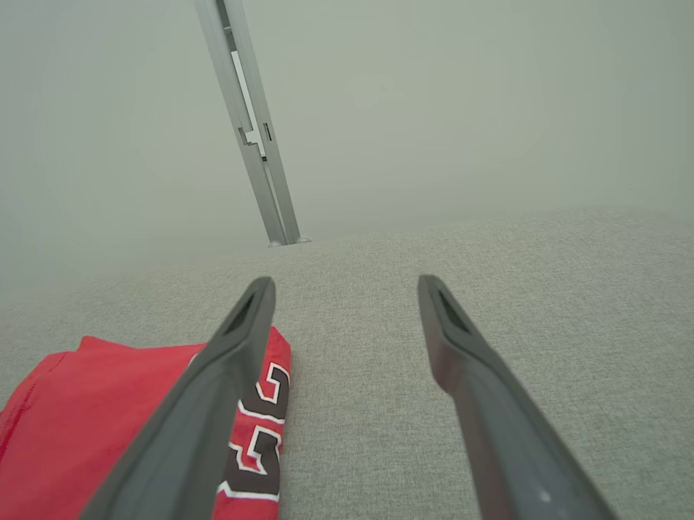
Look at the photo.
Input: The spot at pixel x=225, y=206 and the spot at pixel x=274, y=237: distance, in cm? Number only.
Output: 12.9
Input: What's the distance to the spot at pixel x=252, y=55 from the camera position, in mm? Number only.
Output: 657
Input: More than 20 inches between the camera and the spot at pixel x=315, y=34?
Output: yes
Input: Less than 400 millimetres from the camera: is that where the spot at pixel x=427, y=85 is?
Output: no
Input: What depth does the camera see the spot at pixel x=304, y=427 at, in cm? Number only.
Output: 23.3
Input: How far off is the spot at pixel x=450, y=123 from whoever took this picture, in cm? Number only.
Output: 70.7
